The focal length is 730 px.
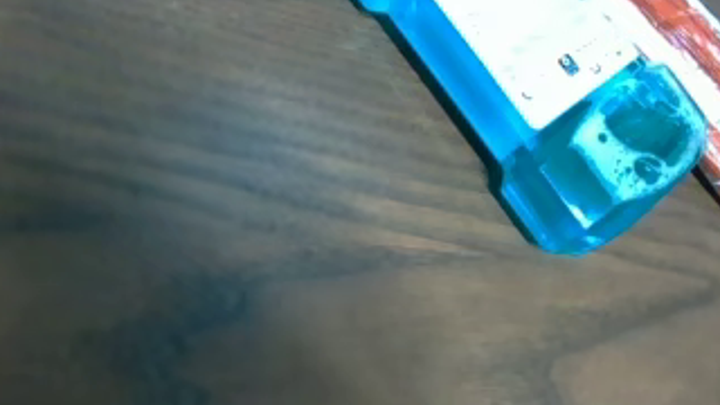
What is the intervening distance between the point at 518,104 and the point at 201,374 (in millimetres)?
116

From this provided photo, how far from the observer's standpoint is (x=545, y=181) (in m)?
0.215

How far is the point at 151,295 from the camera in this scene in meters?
0.180

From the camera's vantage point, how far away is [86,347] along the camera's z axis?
0.558 feet

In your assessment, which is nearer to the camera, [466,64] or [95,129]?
[95,129]

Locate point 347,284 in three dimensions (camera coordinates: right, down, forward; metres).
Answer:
(-0.003, 0.023, 0.203)

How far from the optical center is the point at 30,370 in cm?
16.4

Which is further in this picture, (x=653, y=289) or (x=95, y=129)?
(x=653, y=289)

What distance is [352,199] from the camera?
0.699ft

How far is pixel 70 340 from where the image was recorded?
0.170m

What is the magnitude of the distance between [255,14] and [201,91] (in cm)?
3.3

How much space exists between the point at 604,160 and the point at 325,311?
9.2cm

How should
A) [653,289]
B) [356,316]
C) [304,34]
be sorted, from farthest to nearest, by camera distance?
[653,289]
[304,34]
[356,316]

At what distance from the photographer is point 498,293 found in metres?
0.222

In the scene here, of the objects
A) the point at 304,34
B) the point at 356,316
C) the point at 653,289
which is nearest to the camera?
the point at 356,316

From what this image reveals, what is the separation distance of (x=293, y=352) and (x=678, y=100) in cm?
14.3

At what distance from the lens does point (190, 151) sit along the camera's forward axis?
19.8cm

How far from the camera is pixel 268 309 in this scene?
19.1 centimetres

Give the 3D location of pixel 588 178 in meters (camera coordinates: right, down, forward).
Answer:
(0.067, -0.007, 0.210)

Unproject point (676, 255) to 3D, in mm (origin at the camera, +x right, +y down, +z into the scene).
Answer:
(115, 19, 260)

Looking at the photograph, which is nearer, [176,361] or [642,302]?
[176,361]

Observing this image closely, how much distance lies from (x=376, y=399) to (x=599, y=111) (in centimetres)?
10.7

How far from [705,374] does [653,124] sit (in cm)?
9.1
